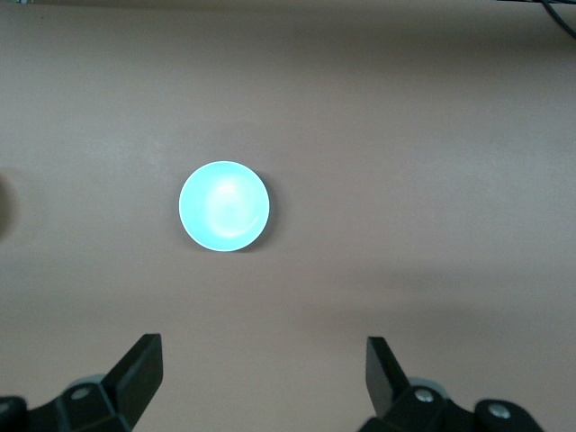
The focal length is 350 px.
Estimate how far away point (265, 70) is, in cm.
49.8
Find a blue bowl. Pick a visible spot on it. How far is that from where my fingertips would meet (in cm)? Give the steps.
Where the fingertips would meet: pixel (267, 344), depth ≈ 16.4 cm
Blue bowl: pixel (223, 205), depth ≈ 49.6 cm
Forward = object depth - fingertip depth = 49.6 - 16.4 = 33.2 cm
Right of the fingertips ≈ -8.4 cm
Down from the fingertips ≈ -7.6 cm
Distance = √(forward² + right² + down²) = √(33.2² + (-8.4)² + (-7.6)²) = 35.1 cm
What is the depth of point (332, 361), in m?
0.503
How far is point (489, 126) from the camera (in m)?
0.497
